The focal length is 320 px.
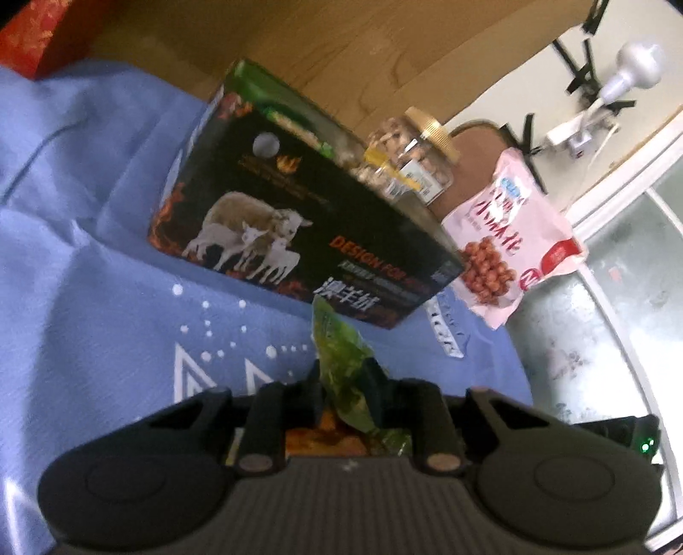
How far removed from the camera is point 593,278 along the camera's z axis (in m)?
0.54

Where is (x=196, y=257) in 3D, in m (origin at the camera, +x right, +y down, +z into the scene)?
(-0.077, -0.018, 0.146)

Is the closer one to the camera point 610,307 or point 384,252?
point 384,252

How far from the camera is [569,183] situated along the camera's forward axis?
0.53m

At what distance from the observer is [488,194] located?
437 millimetres

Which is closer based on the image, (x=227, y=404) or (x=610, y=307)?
(x=227, y=404)

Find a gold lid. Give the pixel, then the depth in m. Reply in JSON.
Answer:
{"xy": [435, 134], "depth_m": 0.310}

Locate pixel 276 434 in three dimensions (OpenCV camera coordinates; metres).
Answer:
(-0.017, 0.034, 0.069)

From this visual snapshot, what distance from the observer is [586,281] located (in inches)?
21.60

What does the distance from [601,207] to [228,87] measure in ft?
2.52

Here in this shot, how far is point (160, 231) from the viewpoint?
130 mm

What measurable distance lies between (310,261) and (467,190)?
0.38 metres

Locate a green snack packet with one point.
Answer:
(341,362)

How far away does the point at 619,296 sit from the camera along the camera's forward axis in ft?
1.61

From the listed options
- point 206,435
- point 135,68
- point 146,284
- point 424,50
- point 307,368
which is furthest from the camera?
point 424,50

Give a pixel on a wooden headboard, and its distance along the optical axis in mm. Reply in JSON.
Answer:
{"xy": [299, 43], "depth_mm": 257}

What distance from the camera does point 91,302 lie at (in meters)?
0.09

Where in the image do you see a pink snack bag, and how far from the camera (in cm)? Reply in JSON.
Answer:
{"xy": [508, 239], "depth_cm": 43.5}

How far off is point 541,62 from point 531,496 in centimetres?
52.1

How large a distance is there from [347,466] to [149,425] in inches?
2.06

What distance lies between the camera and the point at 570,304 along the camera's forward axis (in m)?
0.57
